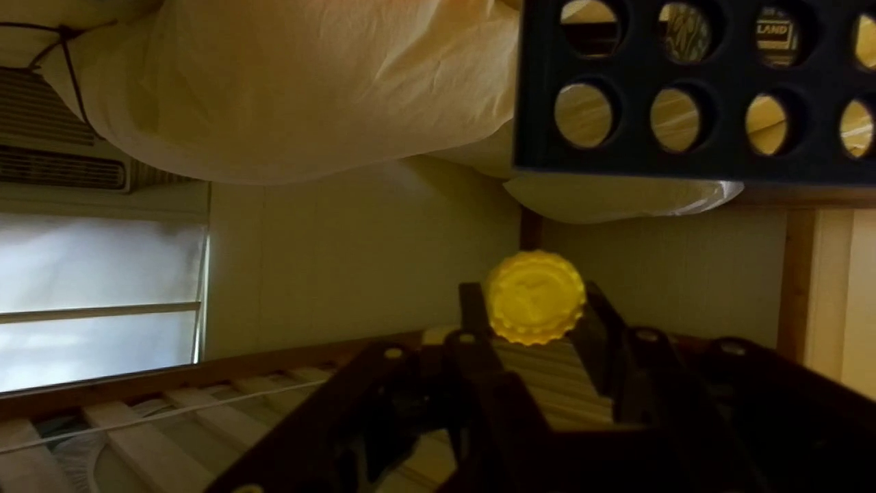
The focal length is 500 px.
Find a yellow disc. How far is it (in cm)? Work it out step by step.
Location: (536, 300)
Opposite edges: (486, 301), (584, 293)
Size in pixels = sqrt((584 - 486)^2 + (301 - 293)^2) = 98 px
Real size ≈ 3.0 cm
Depth = focal length * real size / size in pixels = 500 * 3.0 / 98 = 15.3 cm
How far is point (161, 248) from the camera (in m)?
1.127
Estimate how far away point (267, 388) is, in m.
1.147
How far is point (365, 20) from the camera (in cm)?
41.2
